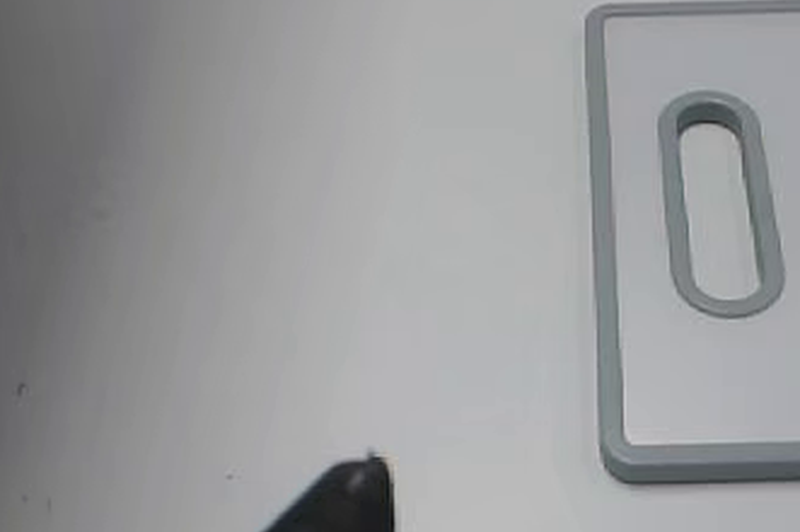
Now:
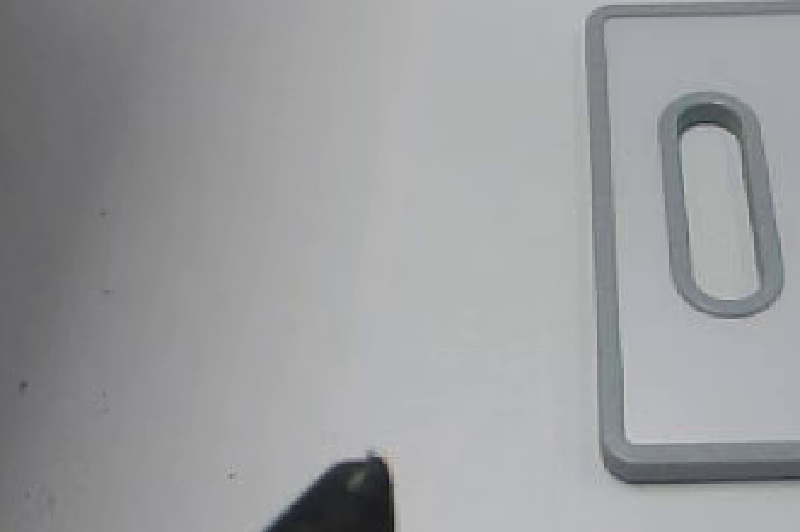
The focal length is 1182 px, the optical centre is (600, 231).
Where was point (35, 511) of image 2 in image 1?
[32, 514]
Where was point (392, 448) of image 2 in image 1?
[389, 451]
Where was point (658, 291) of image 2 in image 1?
[658, 292]
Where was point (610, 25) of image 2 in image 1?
[609, 24]
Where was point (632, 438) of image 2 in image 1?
[631, 439]
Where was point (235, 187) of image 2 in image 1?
[233, 187]
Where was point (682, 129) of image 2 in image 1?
[682, 129]
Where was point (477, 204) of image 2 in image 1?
[476, 204]
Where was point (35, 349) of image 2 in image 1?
[31, 351]
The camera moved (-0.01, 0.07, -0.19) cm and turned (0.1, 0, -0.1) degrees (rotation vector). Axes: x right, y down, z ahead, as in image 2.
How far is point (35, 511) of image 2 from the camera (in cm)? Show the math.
Same point in image 1: (32, 514)
Lens distortion: small
With the camera's turn undone = (32, 514) rotated by (-0.1, 0, 0.1) degrees = (31, 515)
Parallax in x = 31 - 35 = -4 px, too small to triangulate
Depth by eye: about 37.8 cm
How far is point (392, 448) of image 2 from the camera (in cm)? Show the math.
Same point in image 1: (389, 451)
Lens distortion: small
With the camera's turn undone = (389, 451) rotated by (-0.1, 0, 0.1) degrees = (389, 453)
Parallax in y = 453 - 448 = 5 px, too small to triangulate
Depth by eye: about 39.3 cm
